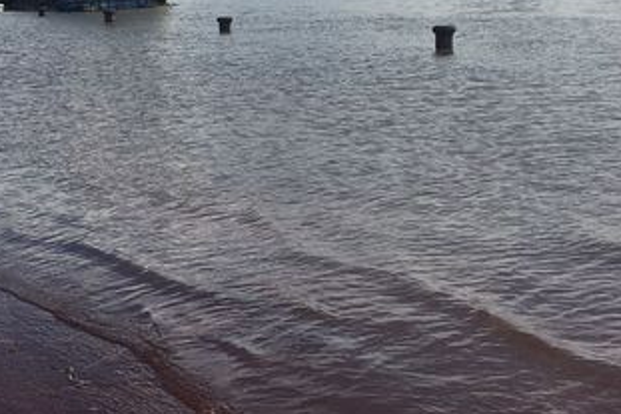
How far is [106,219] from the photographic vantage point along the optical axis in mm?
13370

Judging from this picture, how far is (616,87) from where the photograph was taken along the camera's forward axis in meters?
27.4

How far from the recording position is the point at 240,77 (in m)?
33.7

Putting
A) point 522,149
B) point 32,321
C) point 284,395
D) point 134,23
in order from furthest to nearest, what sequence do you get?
1. point 134,23
2. point 522,149
3. point 32,321
4. point 284,395

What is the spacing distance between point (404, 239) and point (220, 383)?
467cm

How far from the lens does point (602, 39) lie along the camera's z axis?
143ft

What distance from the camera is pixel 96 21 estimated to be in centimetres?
7890

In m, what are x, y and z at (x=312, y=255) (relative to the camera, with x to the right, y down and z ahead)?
(0.02, 0.47, 11.41)

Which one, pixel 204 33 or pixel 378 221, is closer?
pixel 378 221

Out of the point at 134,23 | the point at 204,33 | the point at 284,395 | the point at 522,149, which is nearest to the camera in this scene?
the point at 284,395

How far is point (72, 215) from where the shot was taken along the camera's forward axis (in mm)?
13622

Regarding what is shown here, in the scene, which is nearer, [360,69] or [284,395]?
[284,395]

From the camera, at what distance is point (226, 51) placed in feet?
150

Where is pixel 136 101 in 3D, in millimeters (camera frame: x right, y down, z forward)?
(-4224, -2575, 27875)

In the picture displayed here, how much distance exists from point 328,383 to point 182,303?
2.32m

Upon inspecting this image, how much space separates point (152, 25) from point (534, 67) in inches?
1622

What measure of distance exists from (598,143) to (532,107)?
5170 mm

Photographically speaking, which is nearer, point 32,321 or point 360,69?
point 32,321

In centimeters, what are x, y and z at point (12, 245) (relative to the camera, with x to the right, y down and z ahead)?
(-310, 40, 1190)

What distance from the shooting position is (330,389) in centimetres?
762

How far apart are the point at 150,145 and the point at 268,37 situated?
114 ft

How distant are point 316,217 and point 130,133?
9.16m

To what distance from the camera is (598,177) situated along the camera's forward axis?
51.2ft
